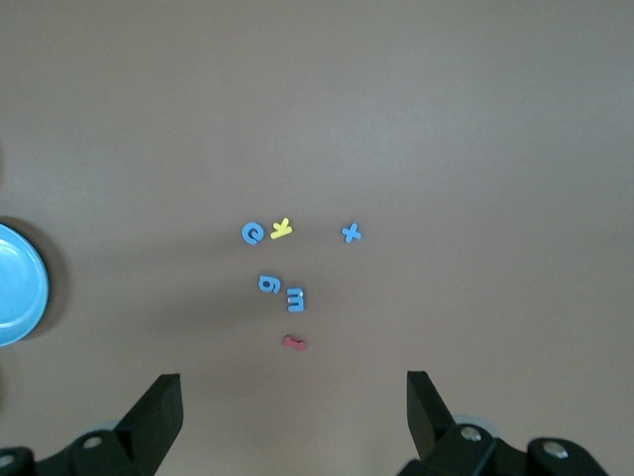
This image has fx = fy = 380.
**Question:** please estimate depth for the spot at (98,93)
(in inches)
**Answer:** 21.7 in

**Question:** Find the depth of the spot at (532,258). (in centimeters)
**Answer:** 58.7 cm

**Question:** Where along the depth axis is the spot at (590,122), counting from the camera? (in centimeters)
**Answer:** 55.7 cm

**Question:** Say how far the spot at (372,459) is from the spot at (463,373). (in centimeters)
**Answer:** 20.9 cm

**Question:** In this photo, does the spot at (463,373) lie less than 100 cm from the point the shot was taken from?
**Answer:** yes

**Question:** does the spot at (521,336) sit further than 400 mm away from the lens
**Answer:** yes

